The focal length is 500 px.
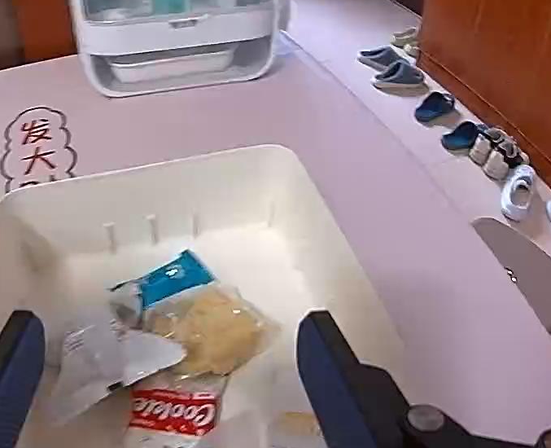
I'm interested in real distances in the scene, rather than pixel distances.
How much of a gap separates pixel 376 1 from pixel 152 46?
9.073ft

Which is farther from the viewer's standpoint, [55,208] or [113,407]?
[55,208]

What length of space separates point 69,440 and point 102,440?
0.024 metres

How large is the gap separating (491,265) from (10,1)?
0.734 meters

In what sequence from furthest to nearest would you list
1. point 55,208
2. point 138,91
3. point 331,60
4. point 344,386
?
point 331,60 > point 138,91 > point 55,208 > point 344,386

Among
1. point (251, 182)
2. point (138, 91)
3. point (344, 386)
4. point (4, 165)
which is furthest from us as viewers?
point (138, 91)

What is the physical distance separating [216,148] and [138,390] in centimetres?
30.3

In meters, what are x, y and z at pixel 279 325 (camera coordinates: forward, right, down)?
(0.396, 0.005, 0.081)

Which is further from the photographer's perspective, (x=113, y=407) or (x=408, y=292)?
(x=408, y=292)

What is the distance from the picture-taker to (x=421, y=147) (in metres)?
1.854

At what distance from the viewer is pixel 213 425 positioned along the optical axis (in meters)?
0.320

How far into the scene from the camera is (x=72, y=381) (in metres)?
0.273

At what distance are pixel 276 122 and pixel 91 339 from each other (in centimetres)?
37.9

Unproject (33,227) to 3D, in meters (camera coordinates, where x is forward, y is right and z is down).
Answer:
(0.376, -0.198, 0.005)

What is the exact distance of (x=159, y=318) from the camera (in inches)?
14.14

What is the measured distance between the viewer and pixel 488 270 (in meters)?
0.457

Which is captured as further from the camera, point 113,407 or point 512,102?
point 512,102

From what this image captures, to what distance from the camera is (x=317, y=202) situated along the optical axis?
37.9cm

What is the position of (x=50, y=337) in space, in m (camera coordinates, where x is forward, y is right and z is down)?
(0.359, -0.174, 0.093)

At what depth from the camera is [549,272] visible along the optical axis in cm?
89.5

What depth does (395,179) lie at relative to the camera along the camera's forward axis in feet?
1.761

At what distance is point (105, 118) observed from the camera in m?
0.575

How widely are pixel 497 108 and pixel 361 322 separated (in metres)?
1.866
